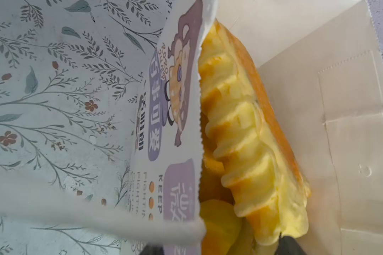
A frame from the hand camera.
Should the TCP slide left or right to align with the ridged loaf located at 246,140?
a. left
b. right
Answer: b
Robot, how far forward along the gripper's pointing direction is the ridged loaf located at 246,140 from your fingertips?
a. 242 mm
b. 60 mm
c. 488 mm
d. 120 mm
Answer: b
